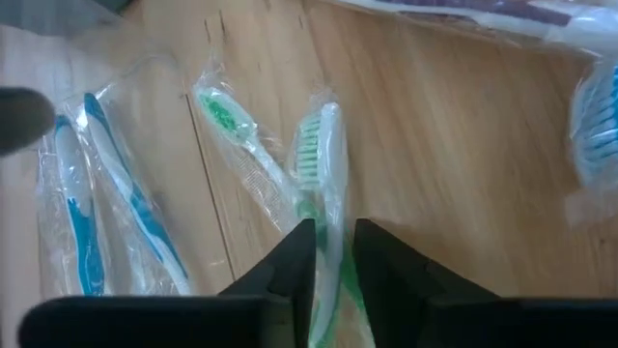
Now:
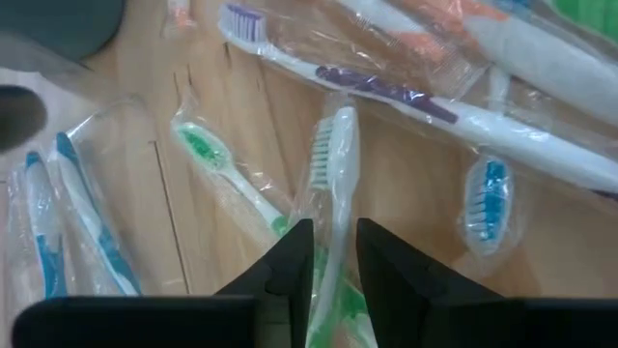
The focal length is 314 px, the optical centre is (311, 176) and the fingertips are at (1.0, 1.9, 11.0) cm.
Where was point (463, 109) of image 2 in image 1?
[575, 8]
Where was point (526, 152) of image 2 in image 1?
out of view
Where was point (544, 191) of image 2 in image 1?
out of view
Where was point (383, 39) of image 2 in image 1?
out of view
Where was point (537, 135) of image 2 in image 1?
out of view
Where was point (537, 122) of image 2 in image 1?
out of view
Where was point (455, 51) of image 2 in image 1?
out of view
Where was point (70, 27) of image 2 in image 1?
out of view
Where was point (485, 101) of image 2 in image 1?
out of view
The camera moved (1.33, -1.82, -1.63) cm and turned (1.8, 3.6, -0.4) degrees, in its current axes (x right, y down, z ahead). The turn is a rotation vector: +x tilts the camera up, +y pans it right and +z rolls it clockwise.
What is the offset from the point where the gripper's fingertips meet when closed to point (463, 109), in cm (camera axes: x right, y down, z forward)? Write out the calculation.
In image 1: (575, 8)
Lens distortion: small
Corrected for the turn = (575, 8) rotated by (-1.8, -3.6, 0.4) degrees = (540, 30)
Parallax in y = 30 - 109 = -79 px
Pixels from centre = 30 - 176 = -146 px
Depth = (focal length * move down - pixels from centre * move ahead) / parallax = (314 * (-1.82) - (-146) * (-1.63)) / (-79) = (-571.48 - 237.98) / (-79) = -809.46 / (-79) = 10.2 cm
Right of the camera = (x - centre x) * depth / focal length = (463 - 311) * 10.2 / 314 = 4.9 cm
Down from the camera = (y - centre y) * depth / focal length = (109 - 176) * 10.2 / 314 = -2.2 cm
From the fingertips = (right, down, depth) - fingertips = (4.9, -2.2, 10.2) - (1.0, 1.9, 11.0) = (3.9, -4.1, -0.8) cm
Between the fingers? no
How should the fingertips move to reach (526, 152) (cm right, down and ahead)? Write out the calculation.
In image 1: out of view, so can't triangulate
Depth ≈ 9.1 cm
Right of the camera = (x - centre x) * depth / focal length = (526 - 311) * 9.1 / 314 = 6.2 cm
Down from the camera = (y - centre y) * depth / focal length = (152 - 176) * 9.1 / 314 = -0.7 cm
From the fingertips = (right, down, depth) - fingertips = (6.2, -0.7, 9.1) - (1.0, 1.9, 11.0) = (5.2, -2.6, -1.9) cm
Between the fingers? no
